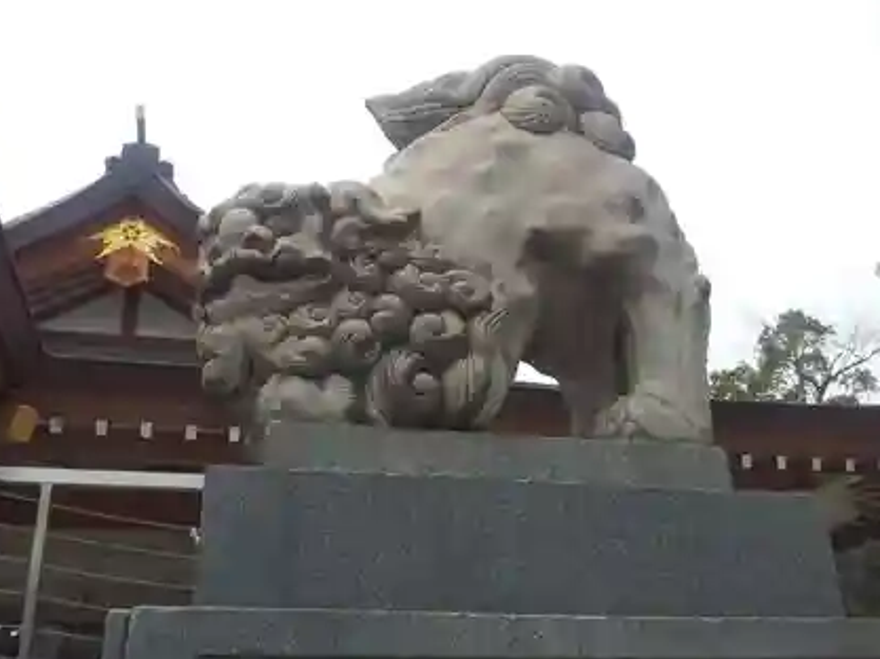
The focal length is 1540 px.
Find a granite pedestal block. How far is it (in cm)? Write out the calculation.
Position in the image: (511, 550)
Edges: (207, 537), (834, 569)
Apparent size = sqrt((834 - 207)^2 + (569 - 537)^2) = 628 px
Actual size ≈ 125.0 cm
Depth = focal length * actual size / apparent size = 1540 * 125.0 / 628 = 306.5 cm
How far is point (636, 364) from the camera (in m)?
3.459
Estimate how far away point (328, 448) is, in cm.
317.4
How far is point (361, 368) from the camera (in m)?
3.276
